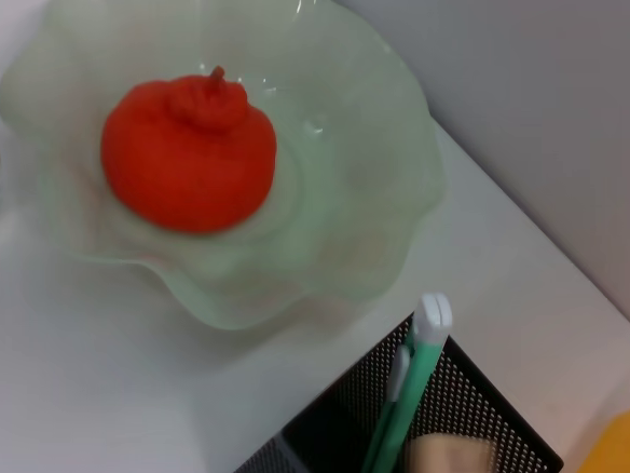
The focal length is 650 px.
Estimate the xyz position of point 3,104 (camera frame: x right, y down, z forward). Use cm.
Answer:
(-13.4, -5.7, 28.5)

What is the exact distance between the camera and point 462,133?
436mm

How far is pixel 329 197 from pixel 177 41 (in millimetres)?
122

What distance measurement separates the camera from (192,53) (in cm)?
37.7

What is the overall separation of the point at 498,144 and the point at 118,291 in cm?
25.1

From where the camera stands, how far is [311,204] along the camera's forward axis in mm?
370

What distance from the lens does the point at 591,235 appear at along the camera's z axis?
0.401m

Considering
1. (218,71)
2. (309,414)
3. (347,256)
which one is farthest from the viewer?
(347,256)

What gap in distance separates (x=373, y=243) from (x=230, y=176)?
0.276 feet

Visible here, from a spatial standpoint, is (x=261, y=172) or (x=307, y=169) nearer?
(x=261, y=172)

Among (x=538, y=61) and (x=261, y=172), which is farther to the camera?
(x=538, y=61)

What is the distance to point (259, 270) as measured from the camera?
340 millimetres

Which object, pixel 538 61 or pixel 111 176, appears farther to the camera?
pixel 538 61

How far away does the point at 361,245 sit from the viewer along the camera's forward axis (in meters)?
0.345

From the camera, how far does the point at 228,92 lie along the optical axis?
0.303 meters

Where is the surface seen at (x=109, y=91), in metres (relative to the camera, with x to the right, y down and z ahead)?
(-0.108, -0.076, 0.347)

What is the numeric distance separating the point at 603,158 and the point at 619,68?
5.3cm

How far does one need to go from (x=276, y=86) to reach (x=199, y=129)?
10.9 cm

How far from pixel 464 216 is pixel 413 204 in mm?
72

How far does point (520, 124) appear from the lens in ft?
1.315

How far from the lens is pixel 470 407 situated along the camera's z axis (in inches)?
8.82

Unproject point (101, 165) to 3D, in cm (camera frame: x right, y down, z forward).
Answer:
(-10.6, -3.5, 32.8)

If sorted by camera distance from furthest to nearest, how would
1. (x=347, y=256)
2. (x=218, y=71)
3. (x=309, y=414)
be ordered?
(x=347, y=256) → (x=218, y=71) → (x=309, y=414)
